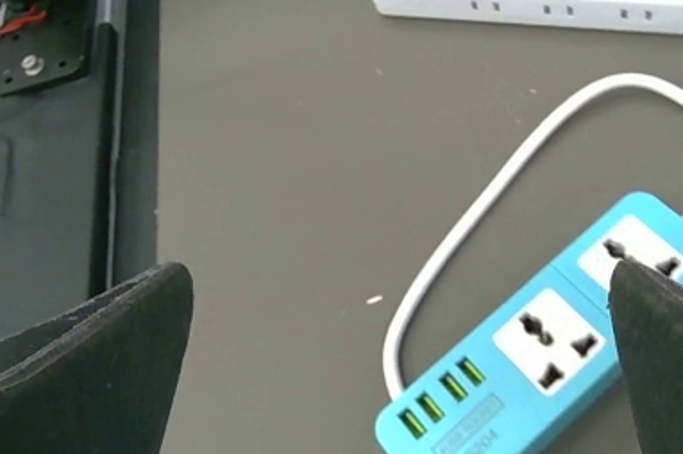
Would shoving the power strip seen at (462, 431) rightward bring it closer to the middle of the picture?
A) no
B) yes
A
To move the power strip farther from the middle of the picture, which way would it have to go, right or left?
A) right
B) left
A
